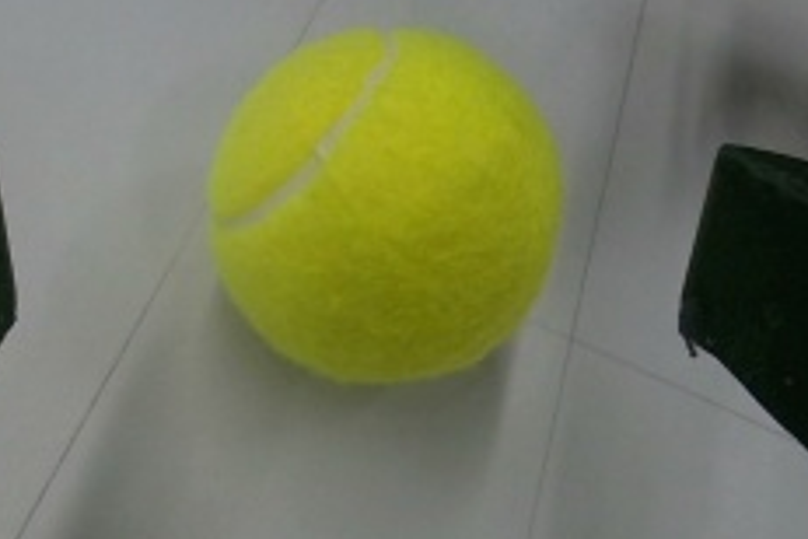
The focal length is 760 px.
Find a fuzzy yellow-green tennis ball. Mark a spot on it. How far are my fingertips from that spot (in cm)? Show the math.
Where the fingertips would meet: at (333, 212), depth: about 10.8 cm
Fuzzy yellow-green tennis ball: at (386, 183), depth: about 11.8 cm
Ahead = object depth - fingertip depth = 11.8 - 10.8 = 1.0 cm
Right of the fingertips: about 0.9 cm
Down from the fingertips: about -0.5 cm
Distance = sqrt(ahead^2 + right^2 + down^2) = sqrt(1.0^2 + 0.9^2 + (-0.5)^2) = 1.4 cm
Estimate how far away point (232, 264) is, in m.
0.136
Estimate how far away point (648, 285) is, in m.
0.195
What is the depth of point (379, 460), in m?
0.158
